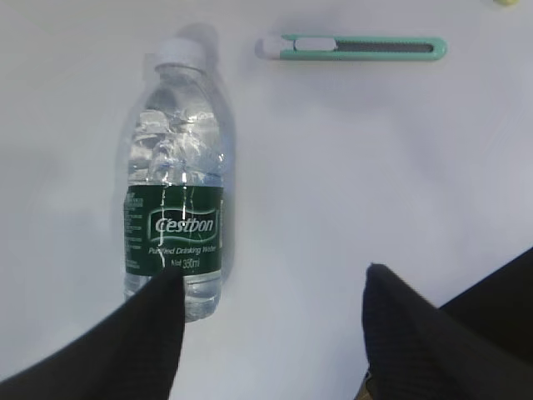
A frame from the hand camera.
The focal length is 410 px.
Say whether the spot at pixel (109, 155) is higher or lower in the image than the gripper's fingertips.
In the image, the spot at pixel (109, 155) appears higher than the gripper's fingertips.

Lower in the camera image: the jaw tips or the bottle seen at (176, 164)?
The jaw tips are lower in the camera image.

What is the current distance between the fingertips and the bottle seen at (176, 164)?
Around 14.6 cm to the bottle seen at (176, 164).

